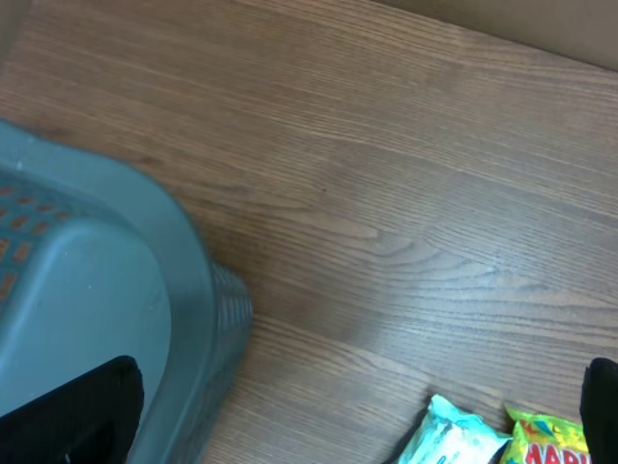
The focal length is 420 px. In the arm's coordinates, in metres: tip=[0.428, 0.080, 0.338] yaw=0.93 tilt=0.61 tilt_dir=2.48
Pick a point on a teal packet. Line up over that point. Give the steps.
Teal packet: at (452, 440)
Where the gripper would land: (349, 314)
Gap right in the picture ≈ 0.096 m
Gap up in the picture ≈ -0.113 m
Picture right, in the arm's axes = (cos(yaw), sin(yaw)) = (cos(0.93), sin(0.93)) = (0.598, 0.802)
Picture up, in the arm's axes = (-sin(yaw), cos(yaw)) = (-0.802, 0.598)
Move = gap right * picture right + gap up * picture up = 0.096 * (0.598, 0.802) + (-0.113) * (-0.802, 0.598) = (0.148, 0.009) m
Goal = tip + move = (0.428, 0.080) + (0.148, 0.009) = (0.576, 0.089) m
Length of the move = sqrt(0.148^2 + 0.009^2) = 0.148 m
Lined up before moving (within 0.02 m)? 0.148 >= 0.02, so no
